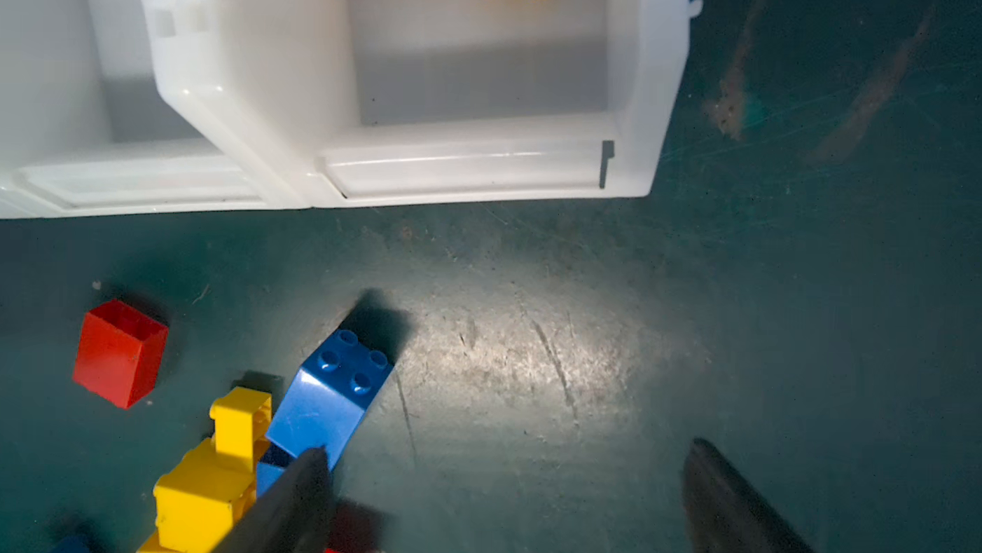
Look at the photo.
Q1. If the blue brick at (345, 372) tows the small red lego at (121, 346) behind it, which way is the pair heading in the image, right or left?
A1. Right.

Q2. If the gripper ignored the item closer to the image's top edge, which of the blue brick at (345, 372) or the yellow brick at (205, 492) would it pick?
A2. The yellow brick.

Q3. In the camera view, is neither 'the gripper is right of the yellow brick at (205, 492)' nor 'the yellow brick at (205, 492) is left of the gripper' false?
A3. Yes.

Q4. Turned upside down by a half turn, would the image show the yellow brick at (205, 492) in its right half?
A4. Yes.

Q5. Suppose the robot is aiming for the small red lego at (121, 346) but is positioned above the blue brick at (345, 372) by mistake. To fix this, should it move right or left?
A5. Left.

